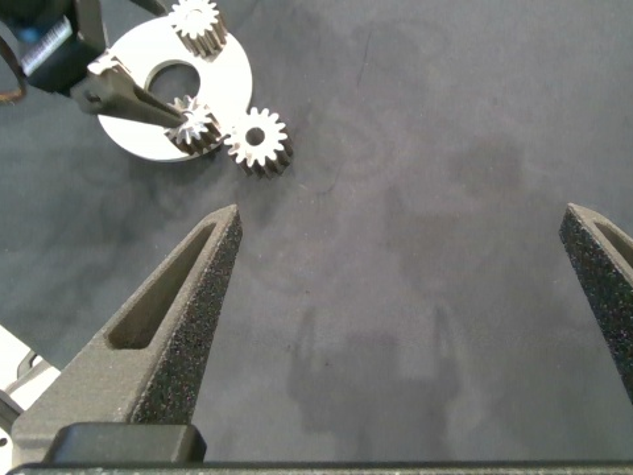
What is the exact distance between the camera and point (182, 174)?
38.3cm

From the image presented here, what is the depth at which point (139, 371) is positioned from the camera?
0.076 meters

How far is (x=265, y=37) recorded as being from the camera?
15.76 inches

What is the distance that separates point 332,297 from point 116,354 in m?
0.274

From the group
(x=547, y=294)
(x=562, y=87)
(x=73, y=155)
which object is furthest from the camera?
(x=73, y=155)

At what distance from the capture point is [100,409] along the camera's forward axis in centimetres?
7.1

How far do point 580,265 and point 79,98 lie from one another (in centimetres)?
27.5

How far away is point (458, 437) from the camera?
31.4cm

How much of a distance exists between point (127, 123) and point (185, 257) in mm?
331

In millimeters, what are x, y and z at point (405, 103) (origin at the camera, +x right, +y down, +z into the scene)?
(79, -118, 371)

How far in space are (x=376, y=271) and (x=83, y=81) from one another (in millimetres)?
234

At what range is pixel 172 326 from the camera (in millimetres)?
85

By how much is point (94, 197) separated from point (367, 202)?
0.773 ft

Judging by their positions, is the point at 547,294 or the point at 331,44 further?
the point at 331,44

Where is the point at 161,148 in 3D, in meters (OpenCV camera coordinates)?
(-0.131, -0.076, 0.381)

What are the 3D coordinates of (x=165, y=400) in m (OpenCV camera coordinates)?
(-0.027, 0.029, 0.080)

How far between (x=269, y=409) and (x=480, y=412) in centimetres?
16.3

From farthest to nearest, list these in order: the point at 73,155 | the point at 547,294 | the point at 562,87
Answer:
the point at 73,155
the point at 562,87
the point at 547,294

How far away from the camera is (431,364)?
12.88 inches

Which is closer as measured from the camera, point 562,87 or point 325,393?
point 325,393

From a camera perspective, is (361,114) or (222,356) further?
(361,114)

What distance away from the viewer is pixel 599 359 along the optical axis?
31.1 cm

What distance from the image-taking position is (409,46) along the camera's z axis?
38.2cm
